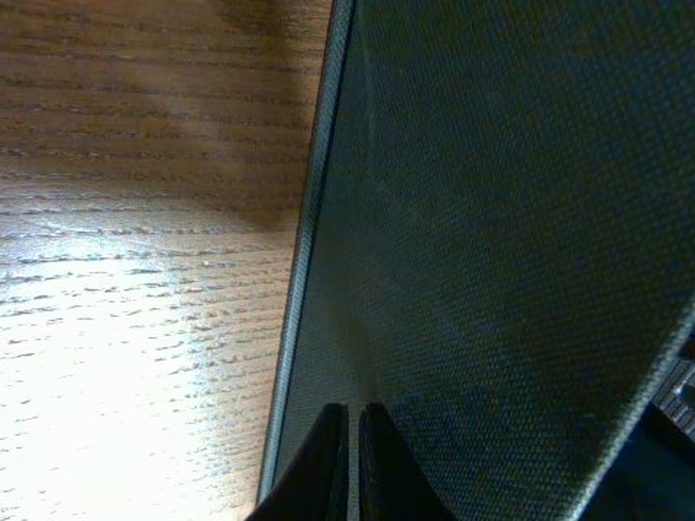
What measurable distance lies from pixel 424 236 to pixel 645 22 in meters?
0.043

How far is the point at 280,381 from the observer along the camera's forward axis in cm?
13.9

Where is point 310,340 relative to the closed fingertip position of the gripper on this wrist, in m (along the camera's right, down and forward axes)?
(-0.010, -0.013, 0.029)

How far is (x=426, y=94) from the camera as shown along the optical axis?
7.7cm

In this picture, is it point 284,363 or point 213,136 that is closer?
point 213,136

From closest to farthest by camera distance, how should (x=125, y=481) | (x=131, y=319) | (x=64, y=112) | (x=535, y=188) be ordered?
(x=535, y=188)
(x=64, y=112)
(x=131, y=319)
(x=125, y=481)

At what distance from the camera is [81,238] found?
0.307 feet

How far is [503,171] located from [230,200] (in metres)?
0.063

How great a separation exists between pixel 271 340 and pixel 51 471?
62 mm

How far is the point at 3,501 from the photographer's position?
113 millimetres

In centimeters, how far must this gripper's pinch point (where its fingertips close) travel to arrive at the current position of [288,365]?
4.5

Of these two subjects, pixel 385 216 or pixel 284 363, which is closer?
pixel 385 216

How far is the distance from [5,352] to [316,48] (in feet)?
0.296

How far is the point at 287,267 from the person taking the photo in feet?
0.401

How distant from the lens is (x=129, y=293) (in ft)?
0.341

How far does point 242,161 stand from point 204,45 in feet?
0.079

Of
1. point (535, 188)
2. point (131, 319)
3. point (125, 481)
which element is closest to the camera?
point (535, 188)

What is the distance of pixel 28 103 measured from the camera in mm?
79

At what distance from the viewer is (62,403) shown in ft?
0.355

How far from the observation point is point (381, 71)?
0.088 meters

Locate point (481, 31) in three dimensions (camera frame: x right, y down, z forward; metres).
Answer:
(0.019, -0.032, 0.066)

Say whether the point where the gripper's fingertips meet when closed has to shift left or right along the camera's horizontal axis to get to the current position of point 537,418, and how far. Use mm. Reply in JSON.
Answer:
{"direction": "right", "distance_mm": 25}

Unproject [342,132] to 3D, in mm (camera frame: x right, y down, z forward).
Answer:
(-1, -28, 103)

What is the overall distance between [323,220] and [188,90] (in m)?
0.041

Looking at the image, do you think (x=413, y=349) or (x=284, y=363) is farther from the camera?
(x=284, y=363)

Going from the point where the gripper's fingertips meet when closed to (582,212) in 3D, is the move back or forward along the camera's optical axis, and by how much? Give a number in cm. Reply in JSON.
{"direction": "back", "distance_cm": 4.1}

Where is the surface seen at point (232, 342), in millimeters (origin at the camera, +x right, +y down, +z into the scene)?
(-31, 22, 125)
